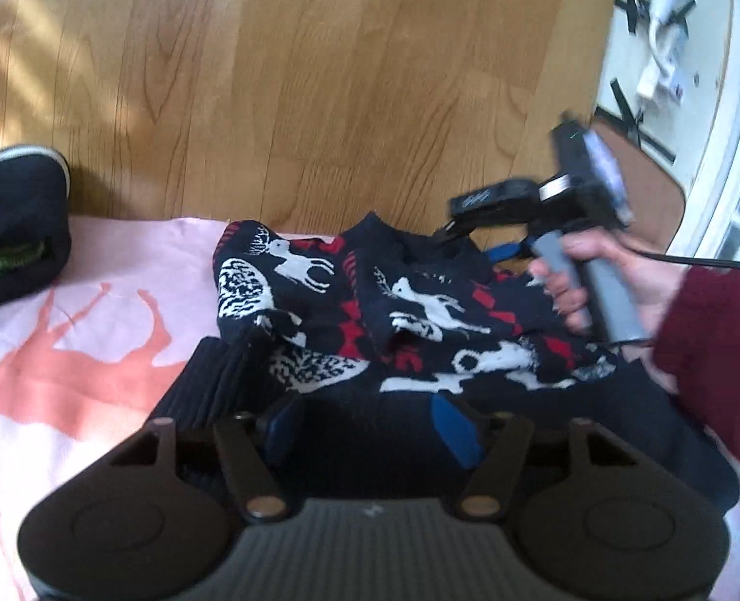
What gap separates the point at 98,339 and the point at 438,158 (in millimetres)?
354

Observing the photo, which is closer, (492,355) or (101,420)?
(101,420)

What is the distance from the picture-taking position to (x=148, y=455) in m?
0.075

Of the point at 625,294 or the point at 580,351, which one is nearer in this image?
the point at 625,294

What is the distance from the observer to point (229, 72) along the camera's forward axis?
29.0 centimetres

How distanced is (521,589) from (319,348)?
174 mm

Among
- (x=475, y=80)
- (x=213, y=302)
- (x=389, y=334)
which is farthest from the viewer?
(x=475, y=80)

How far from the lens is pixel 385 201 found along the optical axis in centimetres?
39.3

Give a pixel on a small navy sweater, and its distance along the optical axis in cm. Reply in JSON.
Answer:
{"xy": [393, 320], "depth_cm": 20.4}

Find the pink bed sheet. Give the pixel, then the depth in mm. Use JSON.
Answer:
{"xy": [121, 261], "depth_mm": 250}

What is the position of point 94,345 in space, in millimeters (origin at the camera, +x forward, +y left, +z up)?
(168, 157, -25)

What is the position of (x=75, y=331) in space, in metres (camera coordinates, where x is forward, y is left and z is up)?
(0.170, 0.177, -0.018)

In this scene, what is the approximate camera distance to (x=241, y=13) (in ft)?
0.844

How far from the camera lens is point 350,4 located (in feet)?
0.888

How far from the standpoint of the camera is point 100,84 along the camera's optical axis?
0.840ft

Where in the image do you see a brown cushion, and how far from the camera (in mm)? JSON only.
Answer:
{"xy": [656, 183], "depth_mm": 430}

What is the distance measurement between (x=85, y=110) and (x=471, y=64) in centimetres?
41.3

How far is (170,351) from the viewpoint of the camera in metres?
0.184

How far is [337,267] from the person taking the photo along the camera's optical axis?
0.983ft

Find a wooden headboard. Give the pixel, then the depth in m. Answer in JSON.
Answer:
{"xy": [315, 101], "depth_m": 0.324}

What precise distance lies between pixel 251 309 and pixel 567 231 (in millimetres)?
216
